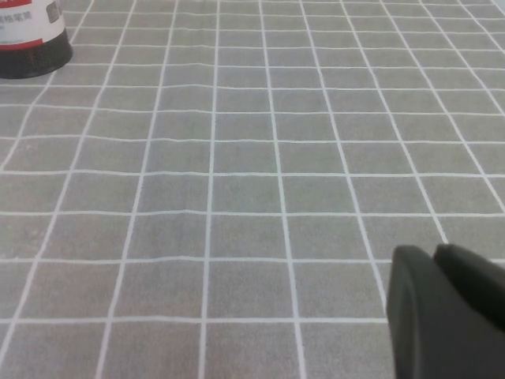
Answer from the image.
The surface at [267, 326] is 0.0 cm above the table.
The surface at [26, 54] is 2.1 cm above the table.
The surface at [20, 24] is 4.8 cm above the table.
